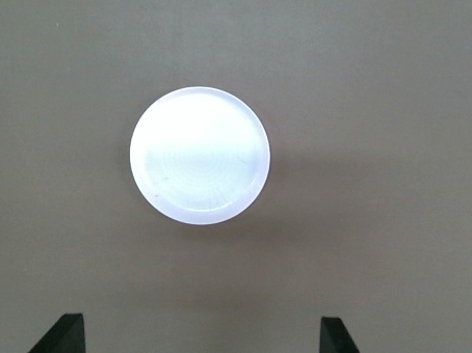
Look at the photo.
(1) Along the gripper's forward direction, how far do the fingertips have left to the white plate at (x=199, y=144) (meters)? Return JSON.
Solution: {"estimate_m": 0.390}
(2) left or right of the gripper, the white plate at (x=199, y=144)? Return JSON.
Solution: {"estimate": "left"}
(3) In the wrist cam view, is the white plate at (x=199, y=144) up or down from where the gripper points, and by how much (meters)? Return JSON. Count up as positive.
Solution: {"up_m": 0.063}
